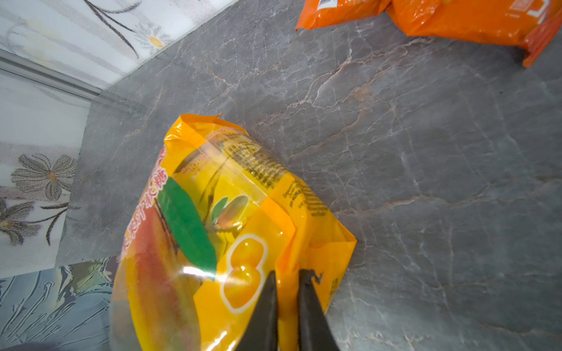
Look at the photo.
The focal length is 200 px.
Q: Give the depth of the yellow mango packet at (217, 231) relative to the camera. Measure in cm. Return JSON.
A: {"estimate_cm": 10.5}
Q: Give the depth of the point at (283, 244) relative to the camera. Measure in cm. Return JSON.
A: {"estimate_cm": 8.9}
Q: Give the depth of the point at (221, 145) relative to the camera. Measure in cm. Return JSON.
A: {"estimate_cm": 12.5}
